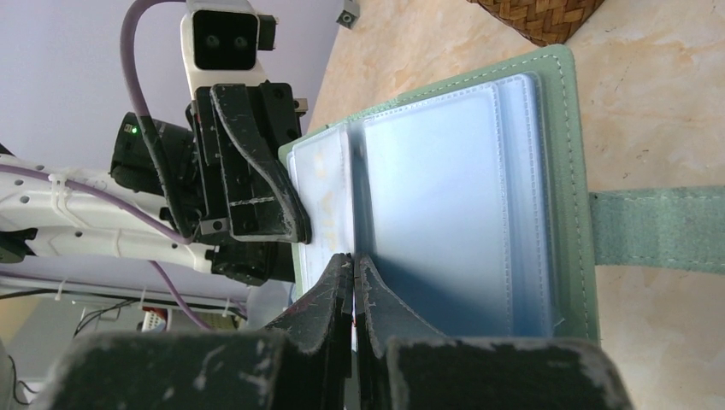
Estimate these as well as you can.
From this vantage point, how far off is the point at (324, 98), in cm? The camera is 70.8 cm from the point at (324, 98).
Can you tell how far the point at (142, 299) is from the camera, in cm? I'd say 75.2 cm.
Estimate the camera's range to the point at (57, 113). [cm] About 63.1 cm.
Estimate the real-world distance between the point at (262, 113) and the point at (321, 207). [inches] Around 4.2 in, point to point.
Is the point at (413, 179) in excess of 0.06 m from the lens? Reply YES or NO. YES
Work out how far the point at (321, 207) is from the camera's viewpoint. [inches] Depth: 6.6 in.
